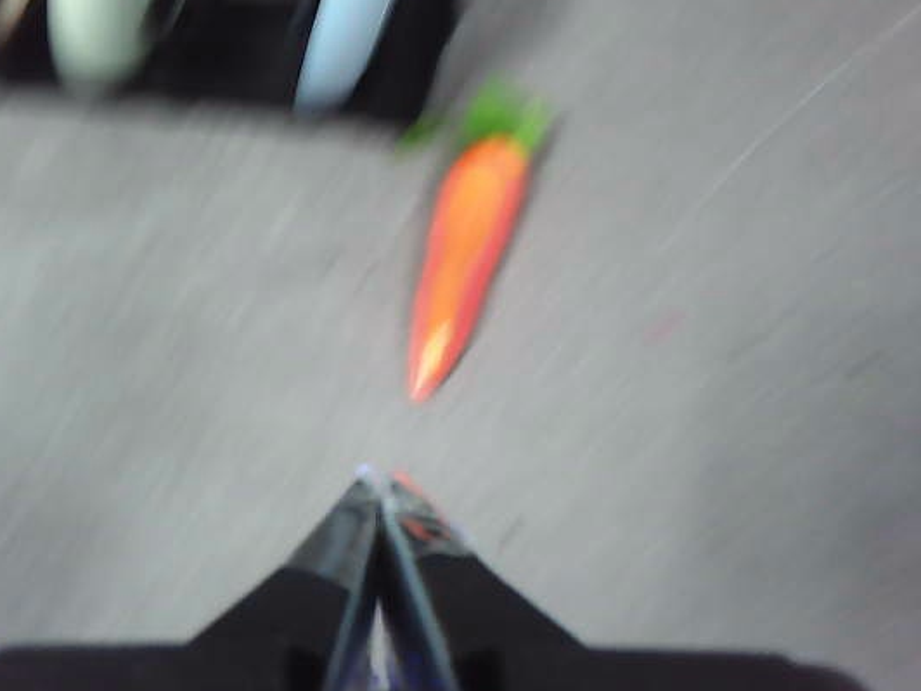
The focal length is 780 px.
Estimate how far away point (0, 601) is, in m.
0.387
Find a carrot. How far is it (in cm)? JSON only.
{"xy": [483, 186], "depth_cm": 41.1}
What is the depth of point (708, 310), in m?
0.395
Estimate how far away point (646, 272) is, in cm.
41.1
